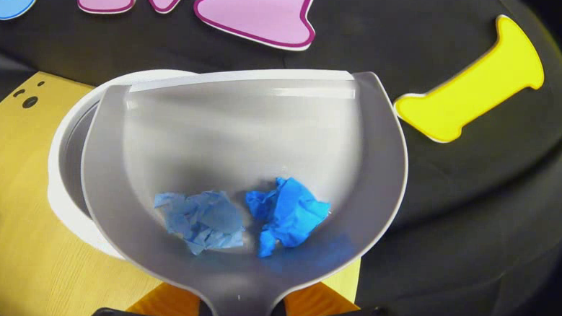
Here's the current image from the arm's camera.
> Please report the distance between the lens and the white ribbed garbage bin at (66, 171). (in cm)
13.1 cm.
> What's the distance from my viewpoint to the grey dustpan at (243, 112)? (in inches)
6.0 in.
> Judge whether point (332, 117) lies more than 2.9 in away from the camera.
Yep.
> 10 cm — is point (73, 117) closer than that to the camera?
Nope.
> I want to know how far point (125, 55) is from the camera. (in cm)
25.7 cm.
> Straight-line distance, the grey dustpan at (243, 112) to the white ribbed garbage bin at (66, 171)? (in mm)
161 mm.
